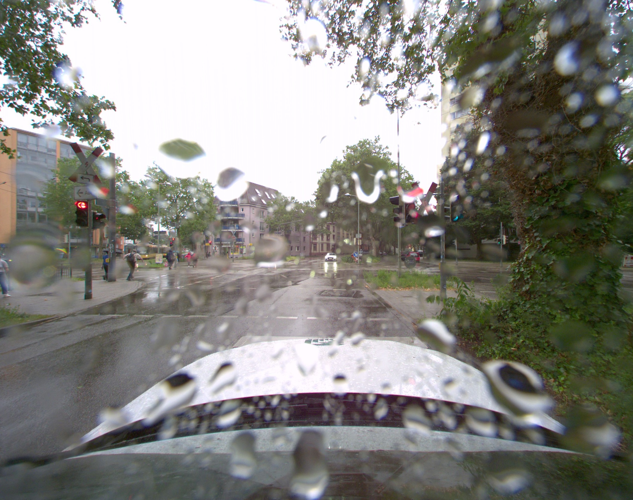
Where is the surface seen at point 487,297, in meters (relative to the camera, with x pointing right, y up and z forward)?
(3.12, -0.91, 4.44)

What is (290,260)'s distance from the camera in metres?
37.3

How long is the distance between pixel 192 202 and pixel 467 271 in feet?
145

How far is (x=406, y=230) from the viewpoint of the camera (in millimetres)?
7266

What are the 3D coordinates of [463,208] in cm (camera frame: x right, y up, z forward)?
(400, 112, 664)

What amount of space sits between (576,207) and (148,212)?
4818 centimetres

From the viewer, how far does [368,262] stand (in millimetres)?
31696

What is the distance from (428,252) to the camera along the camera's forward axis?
4487 cm

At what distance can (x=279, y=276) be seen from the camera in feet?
98.4

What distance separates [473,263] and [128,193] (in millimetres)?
11274

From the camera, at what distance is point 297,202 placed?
55798 mm

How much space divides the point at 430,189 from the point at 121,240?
10.3 meters

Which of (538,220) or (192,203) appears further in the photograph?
(192,203)

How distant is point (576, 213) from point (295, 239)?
5461 cm

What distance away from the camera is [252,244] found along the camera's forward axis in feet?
175

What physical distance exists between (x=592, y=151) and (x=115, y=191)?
1154cm

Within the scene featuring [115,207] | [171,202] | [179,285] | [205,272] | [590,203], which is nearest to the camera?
[115,207]

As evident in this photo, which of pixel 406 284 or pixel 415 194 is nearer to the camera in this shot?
pixel 415 194

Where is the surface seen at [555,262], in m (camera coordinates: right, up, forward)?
(26.15, -1.49, 26.43)

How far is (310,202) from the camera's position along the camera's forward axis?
214 feet

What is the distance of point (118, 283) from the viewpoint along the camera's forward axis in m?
11.5

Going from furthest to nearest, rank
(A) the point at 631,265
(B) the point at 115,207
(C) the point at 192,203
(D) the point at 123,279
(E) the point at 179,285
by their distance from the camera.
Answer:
(C) the point at 192,203 → (A) the point at 631,265 → (D) the point at 123,279 → (E) the point at 179,285 → (B) the point at 115,207

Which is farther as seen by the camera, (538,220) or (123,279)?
(538,220)
